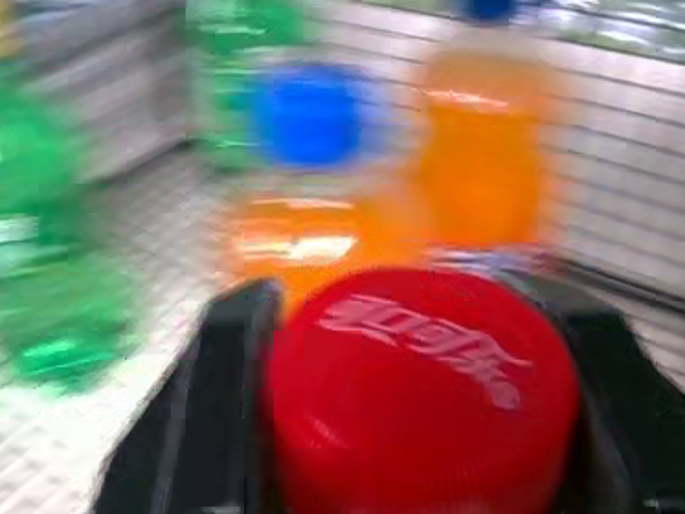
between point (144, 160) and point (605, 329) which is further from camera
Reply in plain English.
That's point (144, 160).
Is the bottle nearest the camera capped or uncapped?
Capped
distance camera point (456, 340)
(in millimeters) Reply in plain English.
It's roughly 70 mm from the lens.
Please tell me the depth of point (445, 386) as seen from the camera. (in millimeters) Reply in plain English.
66 mm.
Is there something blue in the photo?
Yes, there is
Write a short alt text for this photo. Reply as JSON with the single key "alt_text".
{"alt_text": "Close-up of a red cap with white lettering between dark gripper jaws, with blurry orange and green bottles behind it"}
